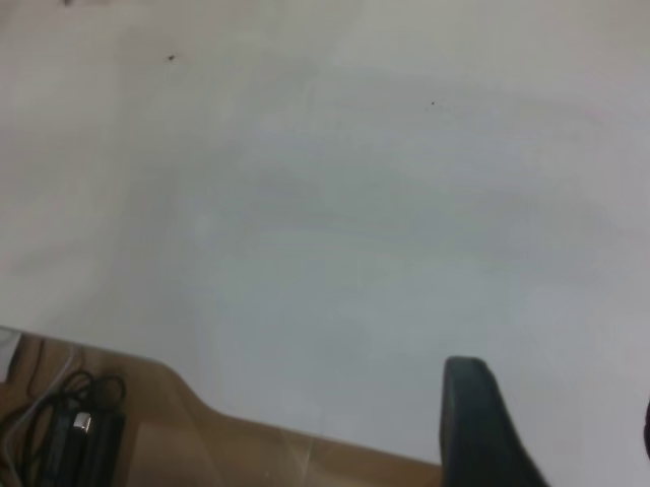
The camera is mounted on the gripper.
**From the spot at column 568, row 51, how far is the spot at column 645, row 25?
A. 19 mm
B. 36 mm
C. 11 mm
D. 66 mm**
D.

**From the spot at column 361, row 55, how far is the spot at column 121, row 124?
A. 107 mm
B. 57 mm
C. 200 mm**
C.

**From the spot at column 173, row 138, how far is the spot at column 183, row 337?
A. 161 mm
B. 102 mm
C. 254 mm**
A.

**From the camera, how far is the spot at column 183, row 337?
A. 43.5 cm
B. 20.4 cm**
A.

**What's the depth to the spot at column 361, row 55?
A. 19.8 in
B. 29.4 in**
A.

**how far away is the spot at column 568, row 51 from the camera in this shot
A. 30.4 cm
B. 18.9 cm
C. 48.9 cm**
C.

